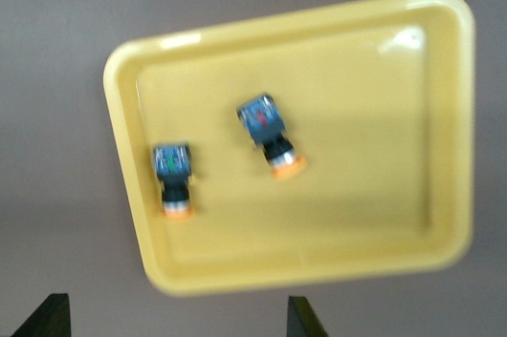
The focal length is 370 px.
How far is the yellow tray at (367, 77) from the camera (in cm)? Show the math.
Real span ≈ 33.7 cm
Edge pixels: (124, 180), (472, 122)
Span in pixels = √((472 − 124)² + (180 − 122)²) = 353 px
Distance = focal length × real span ÷ span in pixels = 370 × 33.7 ÷ 353 = 35.3 cm
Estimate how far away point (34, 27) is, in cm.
37.5
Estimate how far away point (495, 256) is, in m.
0.39
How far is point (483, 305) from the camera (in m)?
0.41
